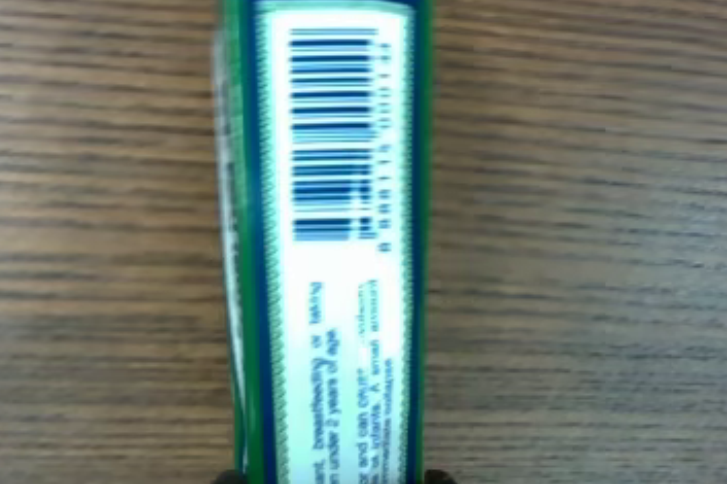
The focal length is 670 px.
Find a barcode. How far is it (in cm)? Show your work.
Pixel: (330, 52)
Endpoints: (332, 27), (332, 239)
Apparent span = 239 - 27 = 212 px
True span ≈ 2.3 cm
Depth = focal length * true span / apparent span = 670 * 2.3 / 212 = 7.3 cm
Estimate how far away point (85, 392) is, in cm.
11.2
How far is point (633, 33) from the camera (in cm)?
11.7
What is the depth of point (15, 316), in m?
0.109
